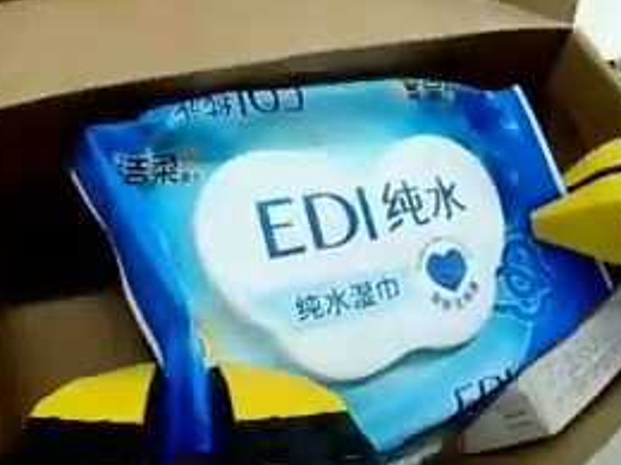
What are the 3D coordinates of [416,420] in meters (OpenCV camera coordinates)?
(0.033, 0.055, 0.139)

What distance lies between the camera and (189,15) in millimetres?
190

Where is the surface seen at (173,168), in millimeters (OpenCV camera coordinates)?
(-38, -18, 135)

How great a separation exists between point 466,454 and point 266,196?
0.440 ft

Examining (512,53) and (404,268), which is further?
(512,53)

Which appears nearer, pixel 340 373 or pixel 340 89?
pixel 340 373

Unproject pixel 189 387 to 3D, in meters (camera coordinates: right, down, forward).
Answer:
(-0.026, 0.036, 0.109)

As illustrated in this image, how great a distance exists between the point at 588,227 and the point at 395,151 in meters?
0.076

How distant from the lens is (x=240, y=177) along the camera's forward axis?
0.142 m

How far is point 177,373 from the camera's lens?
110 mm

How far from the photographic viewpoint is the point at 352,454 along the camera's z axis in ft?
0.274

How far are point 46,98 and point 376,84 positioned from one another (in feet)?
0.364

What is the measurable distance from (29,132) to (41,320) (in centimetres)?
8.4

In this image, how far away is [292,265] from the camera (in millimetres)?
138

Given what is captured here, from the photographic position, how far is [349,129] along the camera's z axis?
0.166 meters

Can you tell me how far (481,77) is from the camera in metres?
0.217

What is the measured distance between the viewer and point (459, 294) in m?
0.159

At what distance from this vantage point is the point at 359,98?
0.169 metres

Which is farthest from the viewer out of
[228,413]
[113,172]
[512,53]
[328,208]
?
[512,53]

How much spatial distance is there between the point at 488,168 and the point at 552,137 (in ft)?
0.352

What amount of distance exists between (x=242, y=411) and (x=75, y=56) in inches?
4.97

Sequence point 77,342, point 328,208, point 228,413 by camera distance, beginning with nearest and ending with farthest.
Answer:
1. point 228,413
2. point 328,208
3. point 77,342

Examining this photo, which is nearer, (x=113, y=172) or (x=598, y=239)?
(x=113, y=172)
